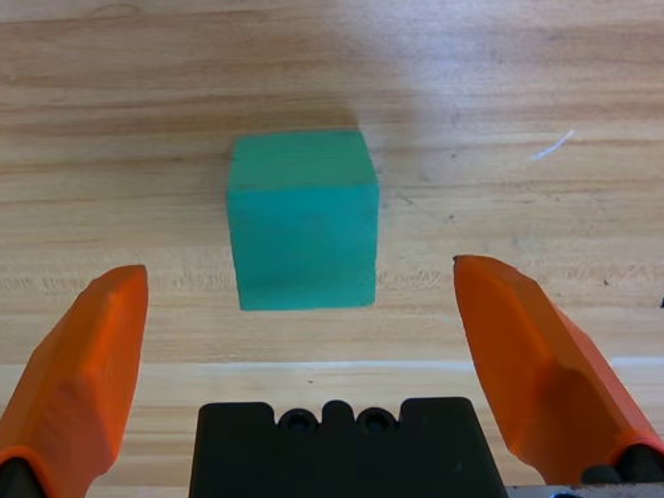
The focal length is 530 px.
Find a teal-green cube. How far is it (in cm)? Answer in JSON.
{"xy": [302, 188], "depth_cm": 13.6}
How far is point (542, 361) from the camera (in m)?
0.10
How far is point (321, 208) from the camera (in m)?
0.14
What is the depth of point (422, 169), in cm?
17.4
